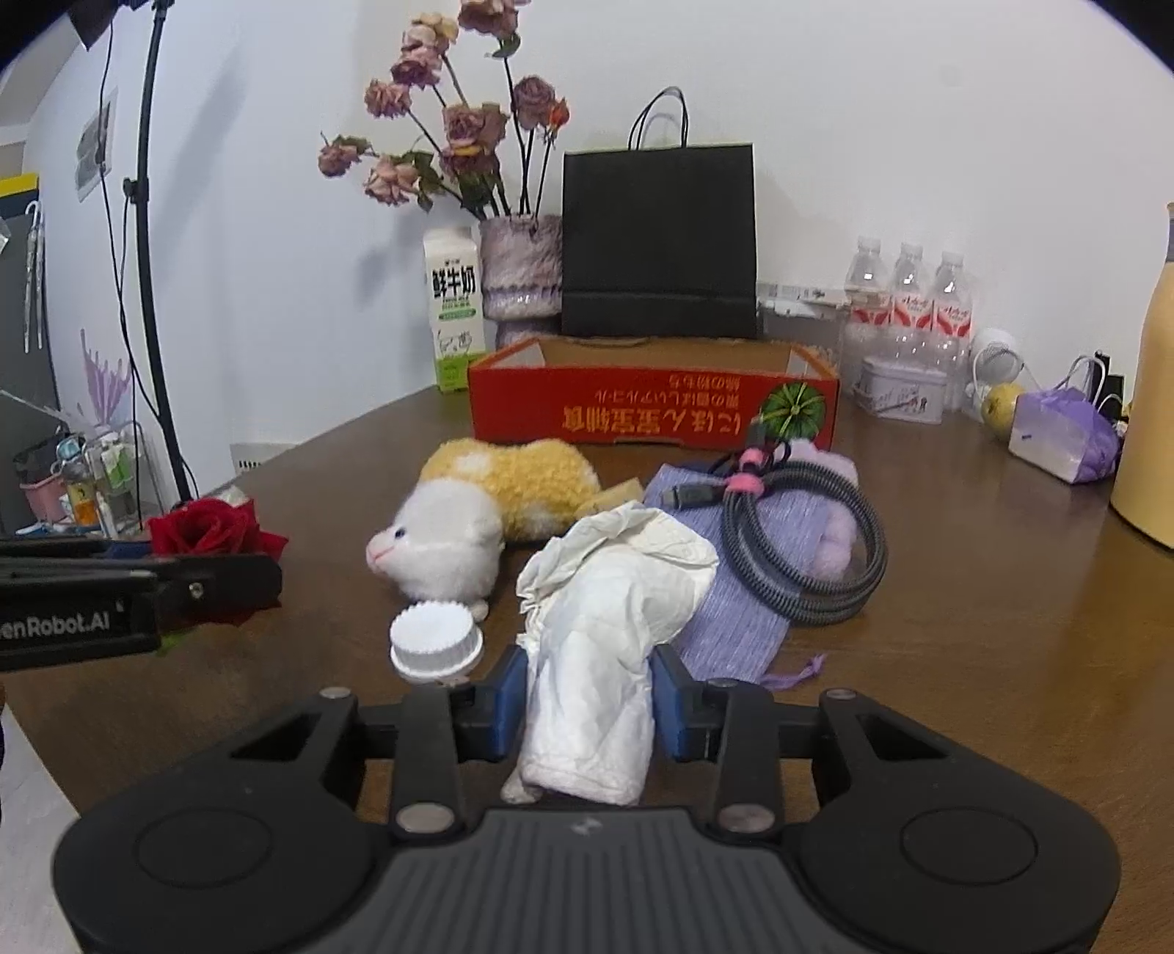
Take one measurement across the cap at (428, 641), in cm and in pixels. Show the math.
Actual span ≈ 4.0 cm
Endpoints: (390, 643), (483, 640)
Span in pixels = √((483 − 390)² + (643 − 640)²) = 93 px
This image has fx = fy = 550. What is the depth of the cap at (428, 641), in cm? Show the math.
Depth = focal length × actual span ÷ span in pixels = 550 × 4.0 ÷ 93 = 23.7 cm
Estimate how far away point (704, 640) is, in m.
0.213
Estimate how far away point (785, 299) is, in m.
0.595
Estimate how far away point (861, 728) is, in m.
0.078
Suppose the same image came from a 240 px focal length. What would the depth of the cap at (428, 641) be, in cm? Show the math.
Depth = focal length × actual span ÷ span in pixels = 240 × 4.0 ÷ 93 = 10.3 cm
